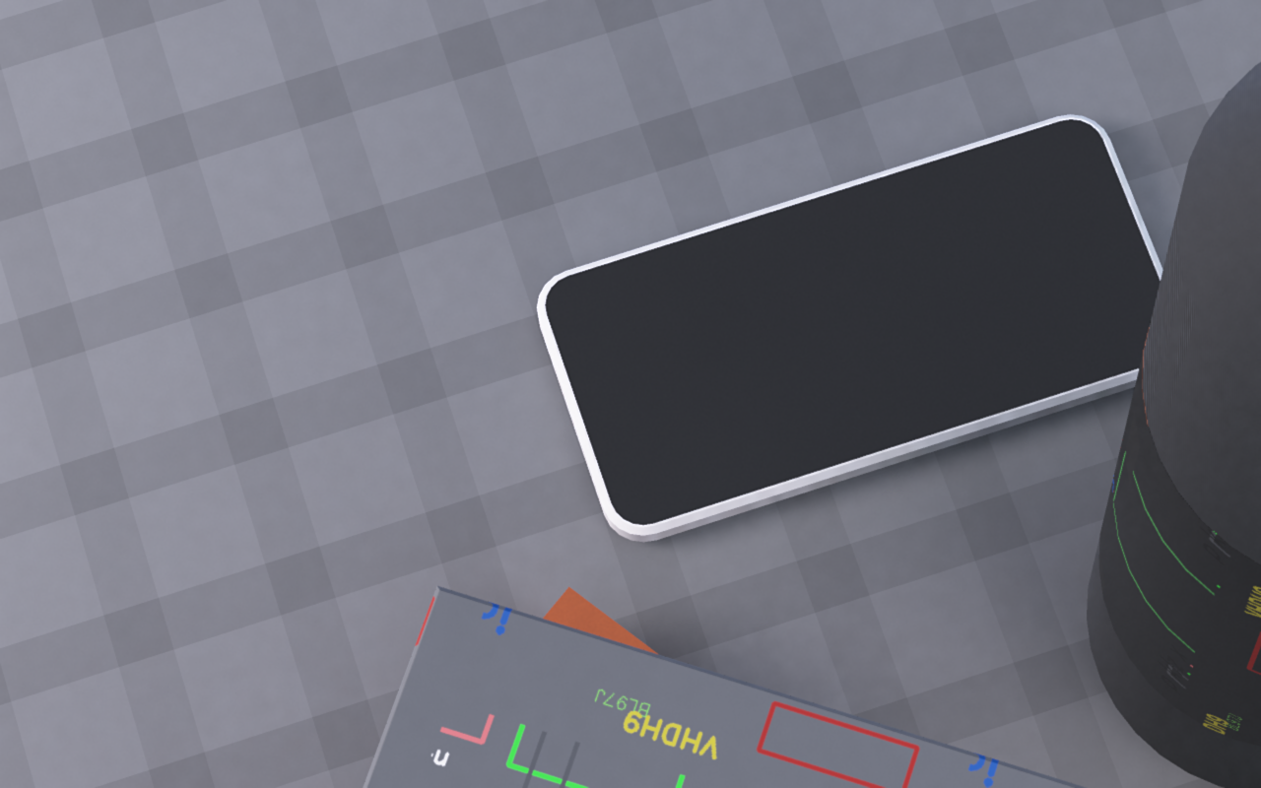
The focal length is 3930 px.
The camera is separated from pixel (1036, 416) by 37 inches.
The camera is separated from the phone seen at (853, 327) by 37 inches.
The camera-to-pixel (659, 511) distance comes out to 37 inches.
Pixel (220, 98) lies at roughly 39 inches from the camera.
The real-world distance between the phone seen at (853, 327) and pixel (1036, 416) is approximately 2 inches.
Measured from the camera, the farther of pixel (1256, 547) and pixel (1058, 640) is pixel (1058, 640).
